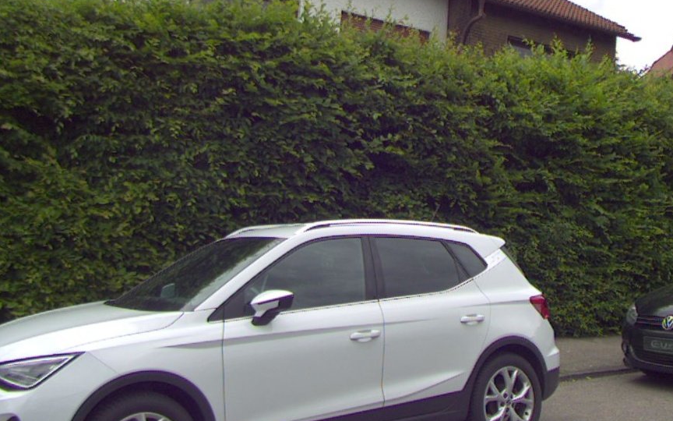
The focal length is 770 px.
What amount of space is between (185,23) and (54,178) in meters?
2.41

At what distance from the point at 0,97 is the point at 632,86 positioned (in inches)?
376

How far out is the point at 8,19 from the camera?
768 cm

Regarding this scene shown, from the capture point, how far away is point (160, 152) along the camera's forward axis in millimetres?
8036

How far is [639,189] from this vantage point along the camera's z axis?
11.5 meters

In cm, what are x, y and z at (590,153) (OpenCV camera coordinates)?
(370, -79, 1112)

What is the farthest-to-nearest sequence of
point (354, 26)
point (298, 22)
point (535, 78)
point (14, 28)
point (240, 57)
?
point (535, 78) > point (354, 26) > point (298, 22) > point (240, 57) > point (14, 28)

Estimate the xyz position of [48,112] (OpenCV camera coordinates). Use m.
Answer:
(-3.01, -0.98, 8.05)

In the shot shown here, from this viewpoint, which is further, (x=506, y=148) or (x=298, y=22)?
(x=506, y=148)

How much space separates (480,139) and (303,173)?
2.37 m

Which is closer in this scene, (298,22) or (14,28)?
(14,28)

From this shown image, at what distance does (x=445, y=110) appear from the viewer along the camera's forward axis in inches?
385

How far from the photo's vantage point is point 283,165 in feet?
28.2

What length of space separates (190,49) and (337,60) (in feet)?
5.74

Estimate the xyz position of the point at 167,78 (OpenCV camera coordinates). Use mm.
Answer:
(-1808, -1367, 8249)

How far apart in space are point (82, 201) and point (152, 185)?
71cm

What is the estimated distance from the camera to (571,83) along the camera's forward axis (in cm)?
1125

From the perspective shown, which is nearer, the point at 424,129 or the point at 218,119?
the point at 218,119

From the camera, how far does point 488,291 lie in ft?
17.5

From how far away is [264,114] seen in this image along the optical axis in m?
8.49

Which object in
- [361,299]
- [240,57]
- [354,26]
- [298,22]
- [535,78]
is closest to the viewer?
[361,299]

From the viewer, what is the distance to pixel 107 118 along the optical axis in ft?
25.9

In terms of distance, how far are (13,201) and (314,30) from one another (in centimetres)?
406
